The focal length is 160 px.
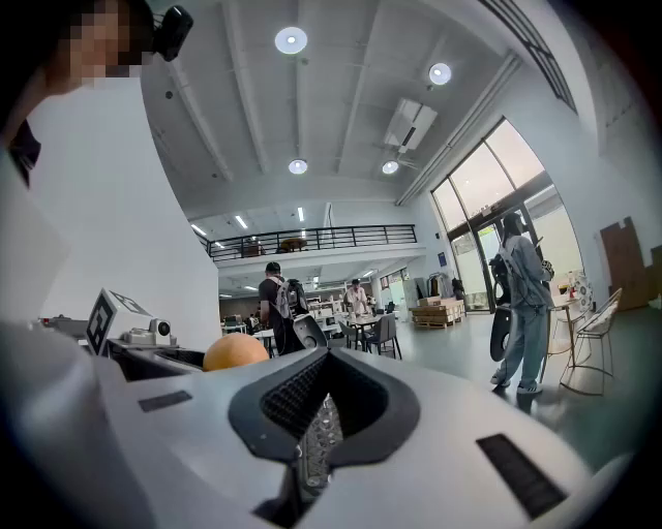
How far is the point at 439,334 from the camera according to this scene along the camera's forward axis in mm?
2837

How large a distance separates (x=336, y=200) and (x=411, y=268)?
151.59 inches

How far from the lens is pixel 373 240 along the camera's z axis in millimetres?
5079

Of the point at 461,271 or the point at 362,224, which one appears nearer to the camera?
the point at 461,271

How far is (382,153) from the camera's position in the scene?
167.65 inches

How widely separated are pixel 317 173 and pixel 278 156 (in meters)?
1.422

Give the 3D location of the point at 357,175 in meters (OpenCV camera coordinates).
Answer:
(0.950, -3.453, 5.122)

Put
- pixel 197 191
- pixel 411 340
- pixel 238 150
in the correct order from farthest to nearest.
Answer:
pixel 197 191 > pixel 238 150 > pixel 411 340

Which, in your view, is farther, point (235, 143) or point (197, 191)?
point (197, 191)

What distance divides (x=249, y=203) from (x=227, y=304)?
4.854 meters

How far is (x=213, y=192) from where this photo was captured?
4.384 m

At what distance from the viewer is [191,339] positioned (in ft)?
4.808

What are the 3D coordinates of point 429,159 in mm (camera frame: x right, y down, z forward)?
(2960, -3321, 3649)

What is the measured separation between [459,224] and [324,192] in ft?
14.428

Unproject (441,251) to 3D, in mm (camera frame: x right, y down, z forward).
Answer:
(3437, -573, 4277)

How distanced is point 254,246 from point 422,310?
5080 millimetres

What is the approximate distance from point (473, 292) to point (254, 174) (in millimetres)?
7783

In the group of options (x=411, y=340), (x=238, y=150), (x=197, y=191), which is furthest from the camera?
(x=197, y=191)

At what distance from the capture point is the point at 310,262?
14.092ft

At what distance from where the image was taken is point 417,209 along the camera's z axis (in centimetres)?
510.0

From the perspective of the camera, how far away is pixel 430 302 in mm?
3618

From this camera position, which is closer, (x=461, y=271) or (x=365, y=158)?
(x=461, y=271)

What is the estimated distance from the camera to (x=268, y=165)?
445.8 centimetres
